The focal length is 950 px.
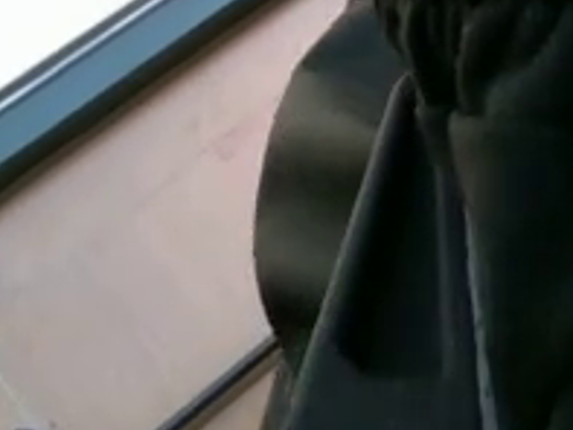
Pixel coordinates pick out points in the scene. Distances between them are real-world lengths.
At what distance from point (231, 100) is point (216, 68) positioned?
0.201ft

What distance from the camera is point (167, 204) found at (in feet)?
4.525

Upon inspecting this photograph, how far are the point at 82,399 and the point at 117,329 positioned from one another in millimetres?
98

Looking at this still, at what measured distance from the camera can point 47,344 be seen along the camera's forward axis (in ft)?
4.347

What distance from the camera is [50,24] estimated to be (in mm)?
1451

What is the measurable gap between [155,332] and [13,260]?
9.27 inches

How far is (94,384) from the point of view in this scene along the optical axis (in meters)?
1.296

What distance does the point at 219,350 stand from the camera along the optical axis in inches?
50.86

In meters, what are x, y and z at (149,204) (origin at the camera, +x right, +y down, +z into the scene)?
(-0.190, -0.017, 1.383)

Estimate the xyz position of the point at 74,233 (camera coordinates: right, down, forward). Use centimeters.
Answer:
(-29.3, 2.3, 138.3)

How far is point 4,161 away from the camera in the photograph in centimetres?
139.5

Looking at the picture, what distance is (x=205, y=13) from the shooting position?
1.454 meters

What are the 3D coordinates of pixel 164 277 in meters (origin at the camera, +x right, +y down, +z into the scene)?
(-0.163, 0.083, 1.341)

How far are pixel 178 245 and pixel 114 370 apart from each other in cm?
18.6

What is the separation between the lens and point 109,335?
1319 millimetres

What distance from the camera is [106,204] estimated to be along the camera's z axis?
139.2cm

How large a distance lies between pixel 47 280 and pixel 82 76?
0.996 ft
